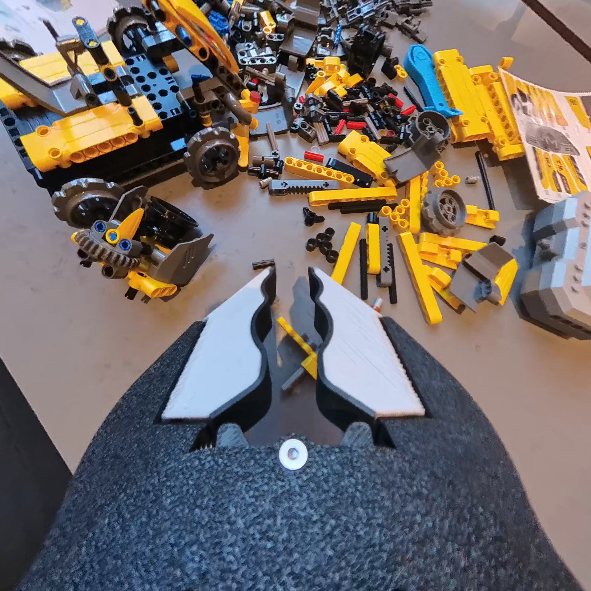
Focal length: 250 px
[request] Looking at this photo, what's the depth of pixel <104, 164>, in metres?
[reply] That's 0.16 m.
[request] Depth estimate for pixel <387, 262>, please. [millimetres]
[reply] About 182 mm.
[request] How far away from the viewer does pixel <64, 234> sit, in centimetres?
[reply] Roughly 17 cm.
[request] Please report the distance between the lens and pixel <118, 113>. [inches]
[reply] Pixel <118, 113> sits about 6 in away.
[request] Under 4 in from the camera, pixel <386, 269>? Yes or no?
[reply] No
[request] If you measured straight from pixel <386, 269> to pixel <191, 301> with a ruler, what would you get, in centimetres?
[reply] Roughly 14 cm in a straight line.
